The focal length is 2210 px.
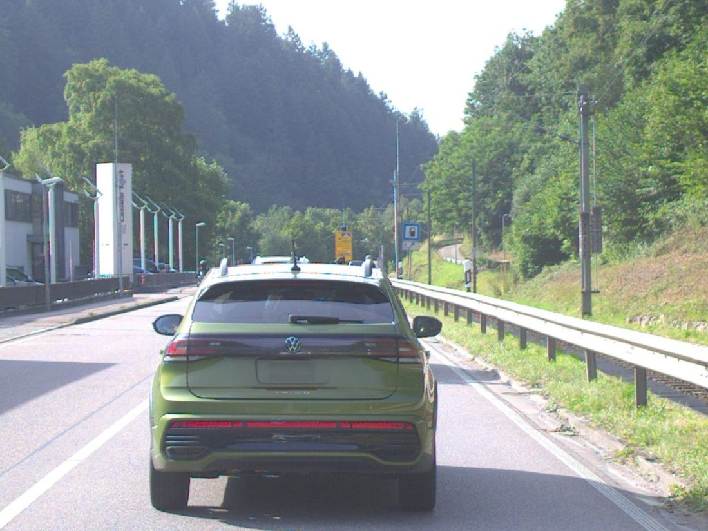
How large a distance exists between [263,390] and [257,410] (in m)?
0.11

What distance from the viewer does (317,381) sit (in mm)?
12253

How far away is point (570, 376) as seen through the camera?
87.0ft

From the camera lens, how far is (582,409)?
2160 cm

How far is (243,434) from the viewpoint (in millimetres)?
12169

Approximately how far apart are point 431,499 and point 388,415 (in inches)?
20.7

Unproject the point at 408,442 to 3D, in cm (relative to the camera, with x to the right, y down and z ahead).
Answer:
(30, 98, 1227)

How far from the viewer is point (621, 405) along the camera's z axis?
70.0ft

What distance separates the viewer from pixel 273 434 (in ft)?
40.0

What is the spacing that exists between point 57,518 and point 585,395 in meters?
10.5

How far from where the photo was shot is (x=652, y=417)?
63.0 feet

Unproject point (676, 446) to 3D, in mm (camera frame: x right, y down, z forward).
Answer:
(2425, 1351, 16604)

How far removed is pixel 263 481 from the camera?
1228cm

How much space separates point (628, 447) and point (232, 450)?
6.50 m

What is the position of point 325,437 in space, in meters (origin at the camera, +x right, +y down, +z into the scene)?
(-0.16, 0.94, 12.18)

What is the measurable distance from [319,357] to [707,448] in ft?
17.3

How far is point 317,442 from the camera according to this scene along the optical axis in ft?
39.5

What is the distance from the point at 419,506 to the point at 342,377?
931 millimetres
